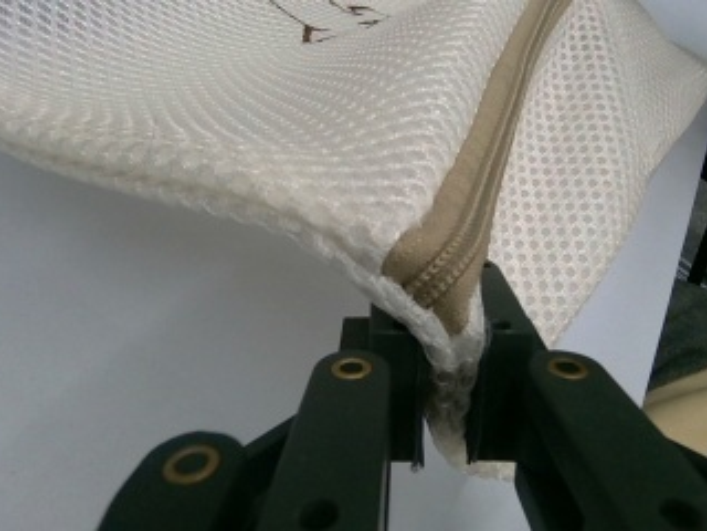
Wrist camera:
Input: Point to the zipper, then give the depth in m. Don't guess: give "N/A" if it isn't shown.
Output: (x=489, y=167), 0.10 m
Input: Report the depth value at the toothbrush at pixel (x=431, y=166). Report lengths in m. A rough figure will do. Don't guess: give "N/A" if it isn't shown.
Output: N/A
Input: Does the surface at (x=484, y=118) appear closer to the camera than the surface at (x=628, y=383) in this picture? Yes or no?
Output: yes
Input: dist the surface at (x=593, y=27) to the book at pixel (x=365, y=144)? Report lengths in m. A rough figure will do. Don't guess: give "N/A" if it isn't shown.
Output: N/A
